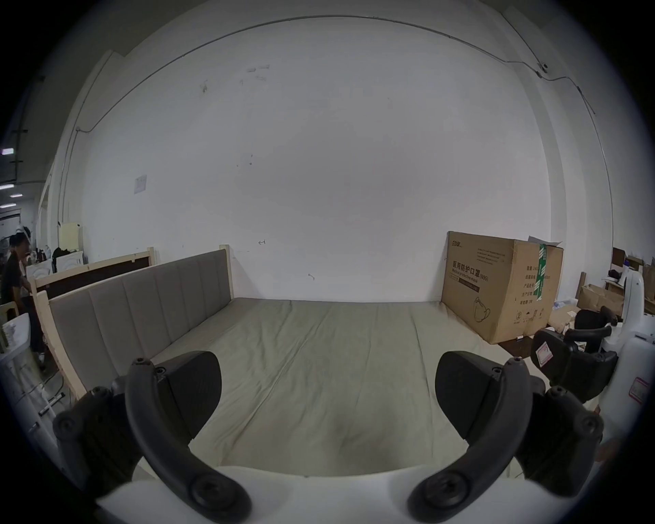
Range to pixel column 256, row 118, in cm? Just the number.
108

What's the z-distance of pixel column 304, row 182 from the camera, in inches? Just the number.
45

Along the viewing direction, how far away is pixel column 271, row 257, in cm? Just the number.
125

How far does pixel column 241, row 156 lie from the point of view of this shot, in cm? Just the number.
113

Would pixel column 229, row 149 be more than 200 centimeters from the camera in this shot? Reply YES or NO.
NO

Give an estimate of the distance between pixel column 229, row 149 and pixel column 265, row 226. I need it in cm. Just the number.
65

